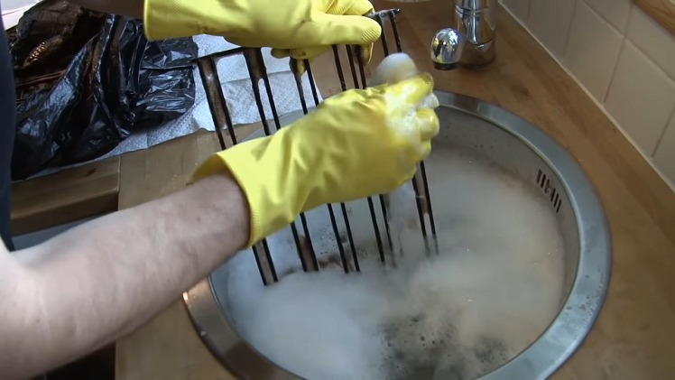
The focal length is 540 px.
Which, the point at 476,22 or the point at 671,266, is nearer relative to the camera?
the point at 671,266

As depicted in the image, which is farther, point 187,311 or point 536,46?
point 536,46

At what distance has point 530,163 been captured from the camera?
88 centimetres

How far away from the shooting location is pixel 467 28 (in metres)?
0.94

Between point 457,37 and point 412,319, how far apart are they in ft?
1.46

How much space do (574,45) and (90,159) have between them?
33.8 inches

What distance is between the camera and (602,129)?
2.84 feet

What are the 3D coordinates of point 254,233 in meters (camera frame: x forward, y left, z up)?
(0.53, 0.08, -0.04)

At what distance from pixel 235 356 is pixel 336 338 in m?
0.19

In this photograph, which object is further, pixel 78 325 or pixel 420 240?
pixel 420 240

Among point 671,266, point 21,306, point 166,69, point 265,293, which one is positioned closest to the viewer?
point 21,306

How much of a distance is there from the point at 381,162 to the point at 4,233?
459 mm

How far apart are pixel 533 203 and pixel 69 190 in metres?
0.76

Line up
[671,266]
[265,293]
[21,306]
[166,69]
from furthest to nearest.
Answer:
[166,69]
[265,293]
[671,266]
[21,306]

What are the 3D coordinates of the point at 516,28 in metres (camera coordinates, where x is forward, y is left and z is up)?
(1.08, -0.36, 0.32)

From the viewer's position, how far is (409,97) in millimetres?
615

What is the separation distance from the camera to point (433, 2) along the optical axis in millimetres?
1163

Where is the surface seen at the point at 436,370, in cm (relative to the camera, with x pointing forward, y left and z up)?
(77, -14, -26)

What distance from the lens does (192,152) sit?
94 cm

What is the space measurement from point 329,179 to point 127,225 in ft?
0.71

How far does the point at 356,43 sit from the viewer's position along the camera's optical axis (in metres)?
0.71

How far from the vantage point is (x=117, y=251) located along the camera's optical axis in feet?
1.46

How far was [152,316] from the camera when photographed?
474 millimetres
